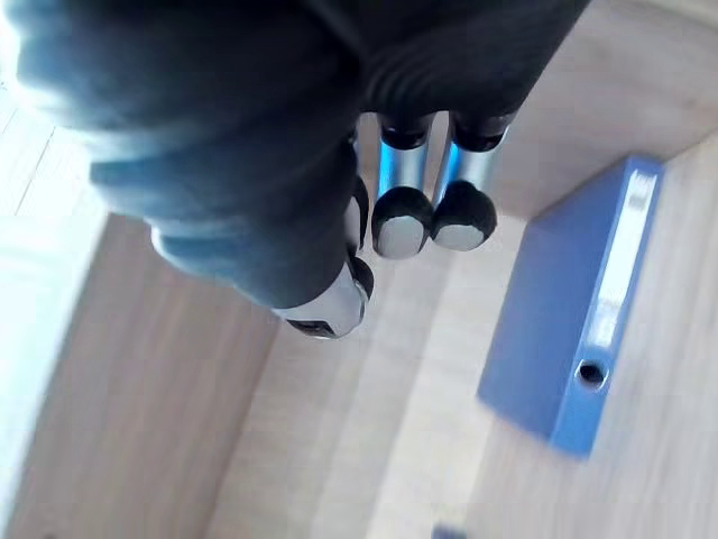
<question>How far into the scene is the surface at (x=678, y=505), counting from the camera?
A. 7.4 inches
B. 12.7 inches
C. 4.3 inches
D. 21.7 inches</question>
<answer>A</answer>
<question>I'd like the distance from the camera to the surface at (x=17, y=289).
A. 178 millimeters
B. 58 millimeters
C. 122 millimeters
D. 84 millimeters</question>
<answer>A</answer>
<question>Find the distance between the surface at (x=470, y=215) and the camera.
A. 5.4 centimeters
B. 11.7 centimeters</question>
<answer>B</answer>
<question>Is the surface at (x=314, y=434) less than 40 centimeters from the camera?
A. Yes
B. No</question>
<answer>B</answer>
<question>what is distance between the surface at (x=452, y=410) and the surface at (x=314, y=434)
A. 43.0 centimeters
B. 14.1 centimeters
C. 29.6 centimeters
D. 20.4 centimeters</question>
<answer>D</answer>
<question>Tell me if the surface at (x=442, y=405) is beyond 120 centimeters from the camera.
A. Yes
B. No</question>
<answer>B</answer>
